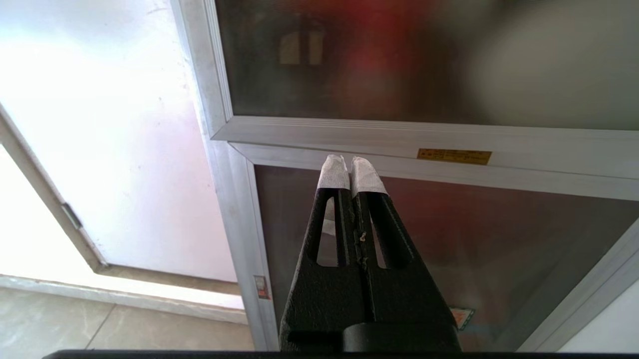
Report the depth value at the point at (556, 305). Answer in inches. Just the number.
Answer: 22.2
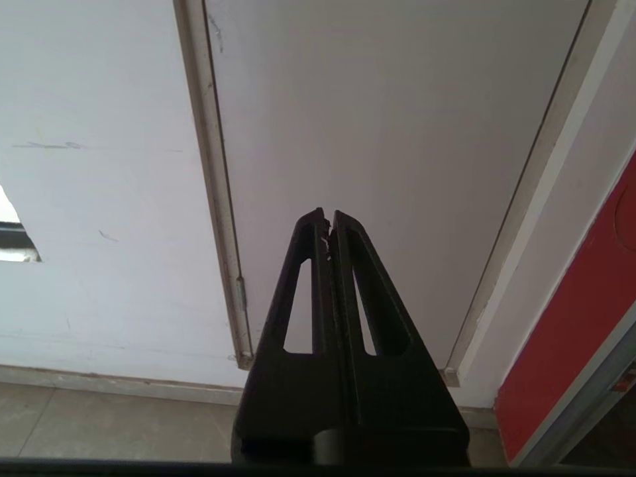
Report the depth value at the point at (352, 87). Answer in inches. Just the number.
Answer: 25.8
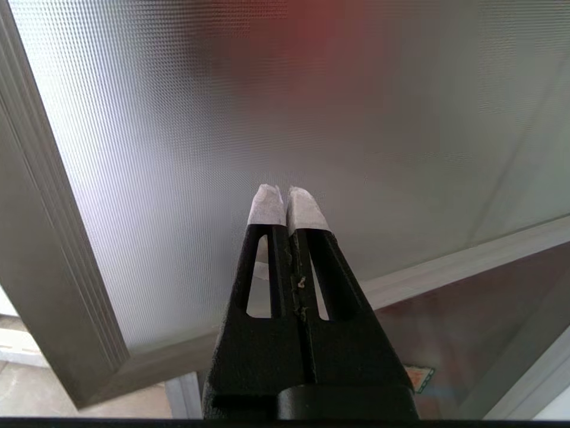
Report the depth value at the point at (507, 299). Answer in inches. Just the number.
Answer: 20.6
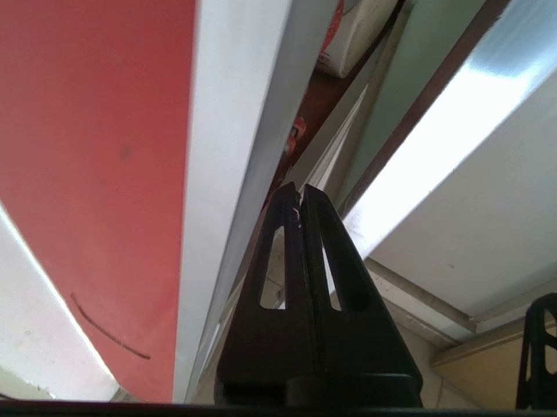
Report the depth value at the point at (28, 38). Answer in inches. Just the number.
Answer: 4.7
